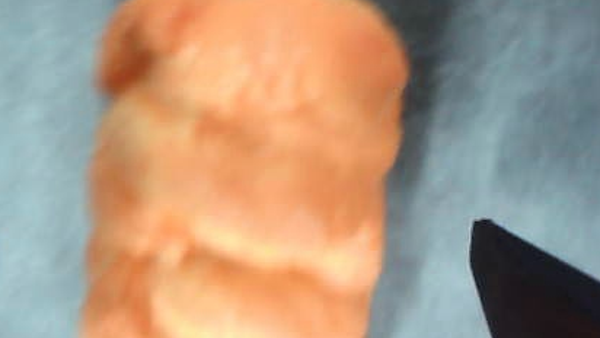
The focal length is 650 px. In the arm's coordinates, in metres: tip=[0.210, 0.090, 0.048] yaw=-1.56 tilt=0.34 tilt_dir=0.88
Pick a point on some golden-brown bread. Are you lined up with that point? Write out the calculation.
Golden-brown bread: at (239, 219)
Where the gripper would land: (235, 243)
Error right in the image ≈ 0.004 m
Error up in the image ≈ 0.011 m
Image right, in the arm's axes = (cos(yaw), sin(yaw)) = (cos(-1.56), sin(-1.56)) = (0.011, -1.000)
Image up, in the arm's axes = (-sin(yaw), cos(yaw)) = (1.000, 0.011)
Move = error right * image right + error up * image up = 0.004 * (0.011, -1.000) + 0.011 * (1.000, 0.011) = (0.011, -0.004) m
Goal = tip + move = (0.210, 0.090) + (0.011, -0.004) = (0.221, 0.086) m
Length of the move = sqrt(0.011^2 + (-0.004)^2) = 0.012 m
Lined up (within 0.02 m)? 0.012 < 0.02, so yes
